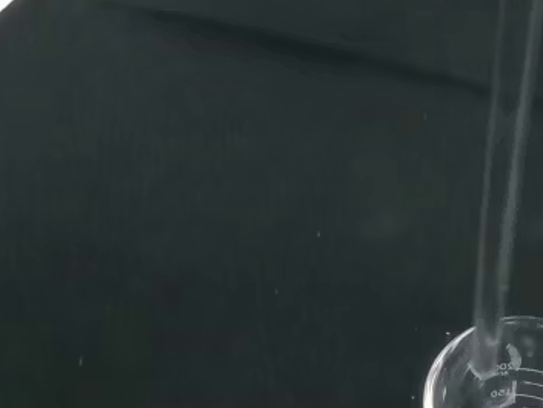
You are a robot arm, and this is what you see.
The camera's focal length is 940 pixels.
Question: From where this photo was taken, how far away is point column 153, row 165 (centimetres)? Return JSON.
Answer: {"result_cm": 52.5}

Question: what's the real distance point column 451, row 110 to point column 20, row 325
I need it in centimetres. Return JSON.
Answer: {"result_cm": 25.6}

Question: How far away does point column 451, row 110 sit from the point where this was shot (centimetres)? Return JSON.
Answer: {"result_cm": 52.9}

Question: Could you tell me how far apart point column 153, row 165 and point column 37, row 317 really are (centimetres)? Return JSON.
Answer: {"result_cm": 10.8}

Question: how about point column 171, row 379, is it farther than 20 centimeters from the camera
Return JSON.
Answer: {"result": true}

Question: What's the length of the vector from point column 25, row 328 to point column 419, row 382 (centimetres)? Return JSON.
Answer: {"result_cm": 18.7}

Question: More than 90 centimeters between the camera and point column 419, row 382? Return JSON.
Answer: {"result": false}

